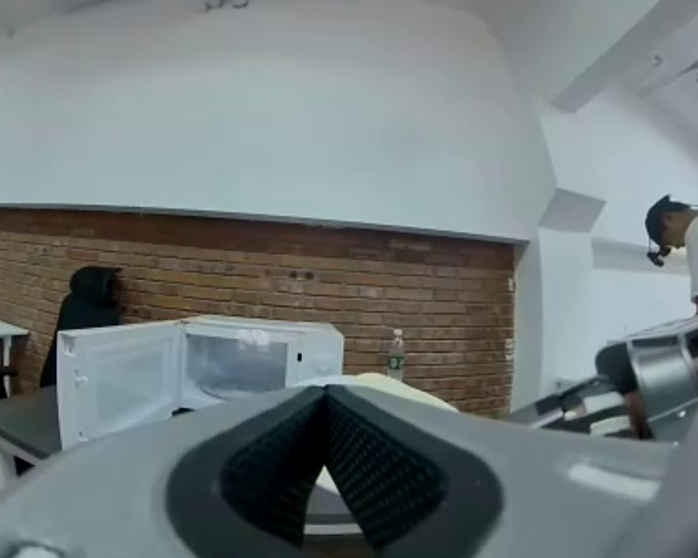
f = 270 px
**Question:** Camera-to-microwave at pixel (236, 364) range (feet)?
**Answer:** 3.1 ft.

**Question:** From the camera's point of view, which is nearer: point (258, 77) or point (518, 99)?
**Answer:** Point (258, 77).

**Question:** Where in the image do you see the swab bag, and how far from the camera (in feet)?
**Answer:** Not found.

**Question:** What's the straight distance from point (355, 53) over to point (485, 293) (feet)?
**Answer:** 4.8 ft.

**Question:** Find the bottle and give the pixel.
**Answer:** (395, 352)

